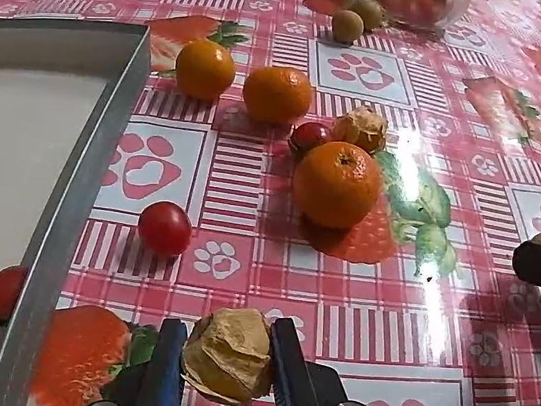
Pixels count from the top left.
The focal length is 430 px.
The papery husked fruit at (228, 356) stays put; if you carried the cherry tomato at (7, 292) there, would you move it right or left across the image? Right.
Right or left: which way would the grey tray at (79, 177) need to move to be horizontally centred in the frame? Right.
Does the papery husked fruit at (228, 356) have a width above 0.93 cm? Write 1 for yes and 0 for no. 1
